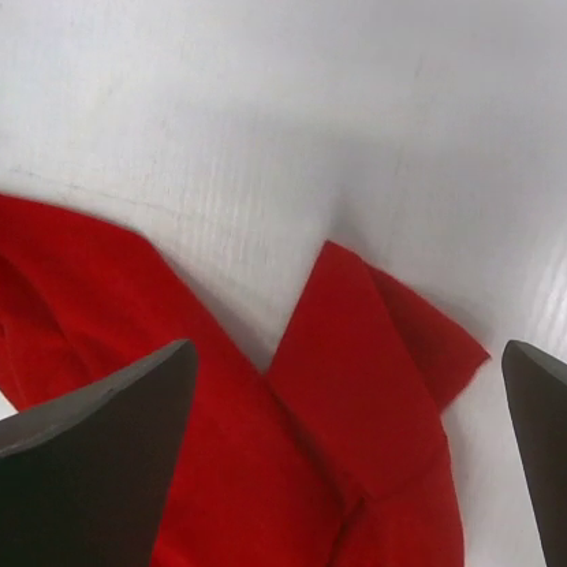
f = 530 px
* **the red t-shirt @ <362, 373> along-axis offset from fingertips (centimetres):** 3.5
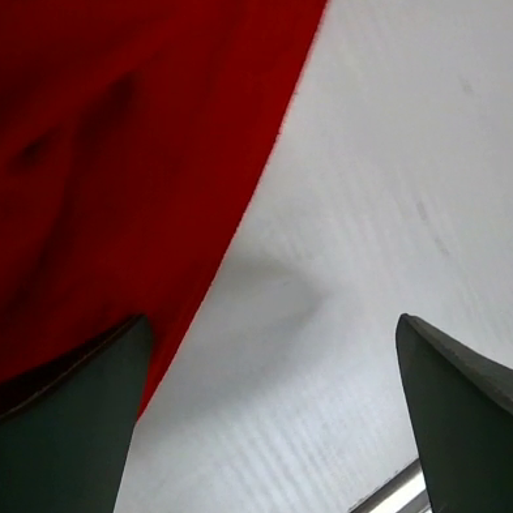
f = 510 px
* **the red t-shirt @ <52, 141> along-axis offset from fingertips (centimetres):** 2.9
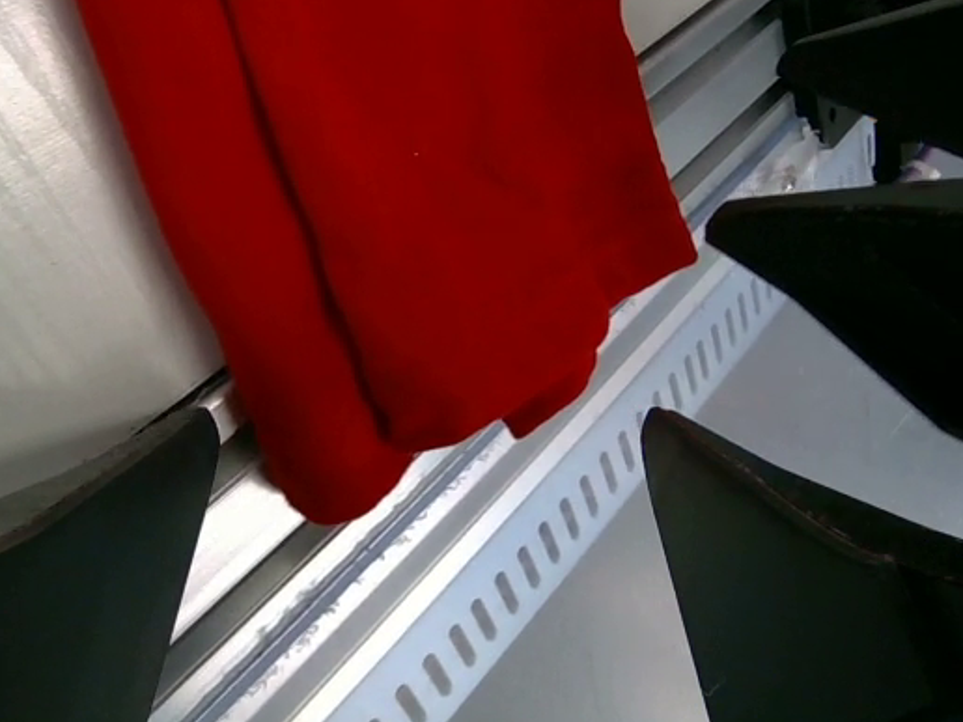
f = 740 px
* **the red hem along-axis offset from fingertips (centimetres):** 2.7
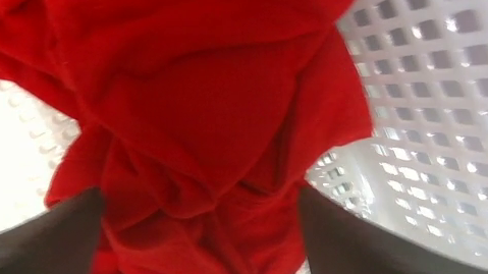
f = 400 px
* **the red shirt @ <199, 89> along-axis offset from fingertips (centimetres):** 2.4
